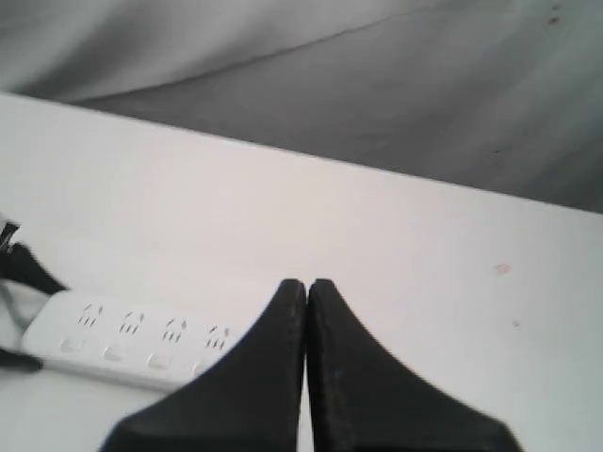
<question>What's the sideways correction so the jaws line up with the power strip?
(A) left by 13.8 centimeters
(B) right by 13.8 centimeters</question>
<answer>(A) left by 13.8 centimeters</answer>
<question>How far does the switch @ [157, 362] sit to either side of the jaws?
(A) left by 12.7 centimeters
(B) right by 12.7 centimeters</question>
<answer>(A) left by 12.7 centimeters</answer>
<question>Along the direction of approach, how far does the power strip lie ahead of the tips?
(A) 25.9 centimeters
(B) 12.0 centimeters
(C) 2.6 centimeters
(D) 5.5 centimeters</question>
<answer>(A) 25.9 centimeters</answer>
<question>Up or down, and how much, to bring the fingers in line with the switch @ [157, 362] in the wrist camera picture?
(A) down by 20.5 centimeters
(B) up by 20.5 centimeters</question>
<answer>(A) down by 20.5 centimeters</answer>
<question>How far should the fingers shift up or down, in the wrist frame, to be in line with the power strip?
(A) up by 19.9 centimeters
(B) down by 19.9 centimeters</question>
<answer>(B) down by 19.9 centimeters</answer>
